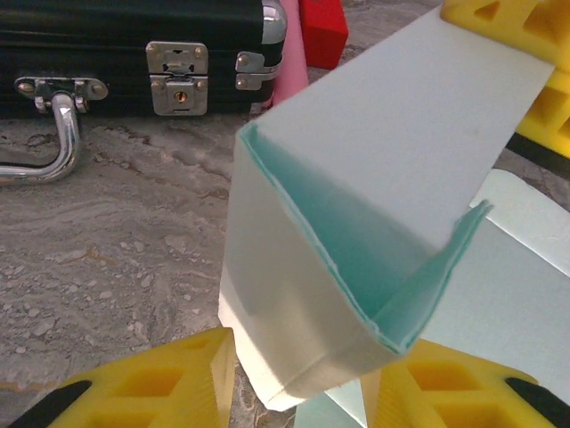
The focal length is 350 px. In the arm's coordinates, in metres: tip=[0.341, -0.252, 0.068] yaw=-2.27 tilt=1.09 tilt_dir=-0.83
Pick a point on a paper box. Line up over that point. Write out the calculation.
Paper box: at (312, 303)
Where the gripper would land: (294, 346)
Error right in the image ≈ -0.004 m
Error up in the image ≈ -0.001 m
Image right, in the arm's axes = (cos(yaw), sin(yaw)) = (cos(-2.27), sin(-2.27)) = (-0.644, -0.765)
Image up, in the arm's axes = (-sin(yaw), cos(yaw)) = (0.765, -0.644)
Move = error right · image right + error up · image up = -0.004 · (-0.644, -0.765) + (-0.001) · (0.765, -0.644) = (0.002, 0.004) m
New position = tip + move = (0.341, -0.252) + (0.002, 0.004) = (0.343, -0.248) m
Distance to move = √(0.002² + 0.004²) = 0.004 m
Already lined up (within 0.02 m)? 0.004 < 0.02, so yes
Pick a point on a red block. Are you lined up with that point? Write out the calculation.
Red block: at (322, 31)
Where the gripper would land: (294, 346)
Error right in the image ≈ 0.024 m
Error up in the image ≈ 0.209 m
Image right, in the arm's axes = (cos(yaw), sin(yaw)) = (cos(-2.27), sin(-2.27)) = (-0.644, -0.765)
Image up, in the arm's axes = (-sin(yaw), cos(yaw)) = (0.765, -0.644)
Move = error right · image right + error up · image up = 0.024 · (-0.644, -0.765) + 0.209 · (0.765, -0.644) = (0.144, -0.153) m
New position = tip + move = (0.341, -0.252) + (0.144, -0.153) = (0.485, -0.405) m
Distance to move = √(0.144² + (-0.153)²) = 0.210 m
Lined up (within 0.02 m)? 0.210 ≥ 0.02, so no
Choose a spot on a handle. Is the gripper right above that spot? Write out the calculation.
Handle: at (67, 134)
Where the gripper would land: (294, 346)
Error right in the image ≈ -0.096 m
Error up in the image ≈ 0.092 m
Image right, in the arm's axes = (cos(yaw), sin(yaw)) = (cos(-2.27), sin(-2.27)) = (-0.644, -0.765)
Image up, in the arm's axes = (-sin(yaw), cos(yaw)) = (0.765, -0.644)
Move = error right · image right + error up · image up = -0.096 · (-0.644, -0.765) + 0.092 · (0.765, -0.644) = (0.132, 0.014) m
New position = tip + move = (0.341, -0.252) + (0.132, 0.014) = (0.473, -0.238) m
Distance to move = √(0.132² + 0.014²) = 0.133 m
Lined up (within 0.02 m)? 0.133 ≥ 0.02, so no
